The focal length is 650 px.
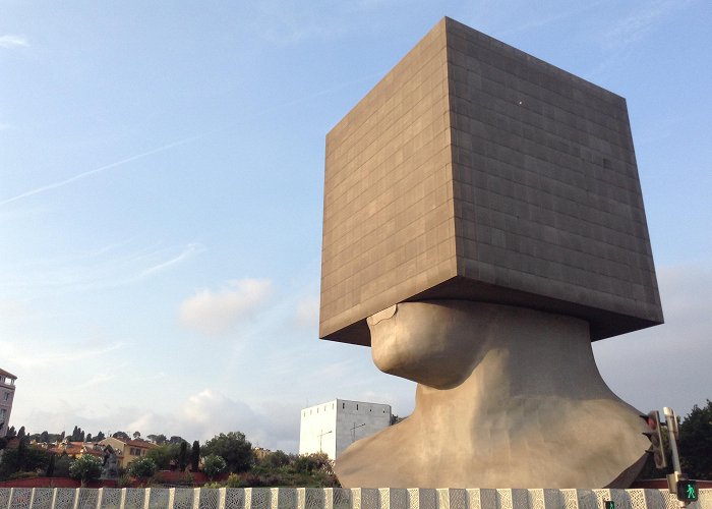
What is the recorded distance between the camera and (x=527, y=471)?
27516mm

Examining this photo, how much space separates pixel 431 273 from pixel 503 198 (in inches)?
209

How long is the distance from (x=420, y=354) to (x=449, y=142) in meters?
9.94

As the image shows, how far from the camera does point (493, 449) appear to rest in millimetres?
28500

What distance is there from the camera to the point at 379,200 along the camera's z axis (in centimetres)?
3478

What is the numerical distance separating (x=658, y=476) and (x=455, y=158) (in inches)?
1273

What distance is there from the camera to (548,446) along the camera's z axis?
28531mm

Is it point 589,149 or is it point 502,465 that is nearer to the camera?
point 502,465

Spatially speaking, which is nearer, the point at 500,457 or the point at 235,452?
the point at 500,457

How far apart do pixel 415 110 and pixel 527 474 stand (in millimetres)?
18240

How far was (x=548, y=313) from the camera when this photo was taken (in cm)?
3228

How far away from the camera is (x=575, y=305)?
31250 millimetres

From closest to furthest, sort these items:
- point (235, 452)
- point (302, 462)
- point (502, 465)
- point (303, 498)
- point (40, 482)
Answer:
point (303, 498), point (502, 465), point (40, 482), point (302, 462), point (235, 452)

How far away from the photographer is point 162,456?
7819 cm

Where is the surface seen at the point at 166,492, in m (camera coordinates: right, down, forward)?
(-6.63, 8.30, 22.72)

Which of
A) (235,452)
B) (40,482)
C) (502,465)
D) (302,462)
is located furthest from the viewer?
(235,452)

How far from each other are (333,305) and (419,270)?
8510mm

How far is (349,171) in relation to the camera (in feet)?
127

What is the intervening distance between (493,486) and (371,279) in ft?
38.2

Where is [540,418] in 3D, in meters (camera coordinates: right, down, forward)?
(8.38, 7.45, 29.50)

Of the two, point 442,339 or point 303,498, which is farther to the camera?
point 442,339

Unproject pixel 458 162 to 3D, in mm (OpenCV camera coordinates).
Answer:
(4702, -4234, 29906)

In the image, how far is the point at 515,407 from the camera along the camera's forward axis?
96.9 feet
